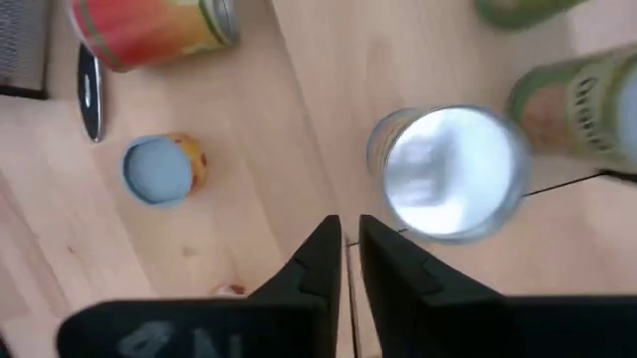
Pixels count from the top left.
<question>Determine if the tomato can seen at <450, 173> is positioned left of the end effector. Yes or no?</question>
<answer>No.</answer>
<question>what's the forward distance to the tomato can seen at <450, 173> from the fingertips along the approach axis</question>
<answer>Around 51 mm.</answer>
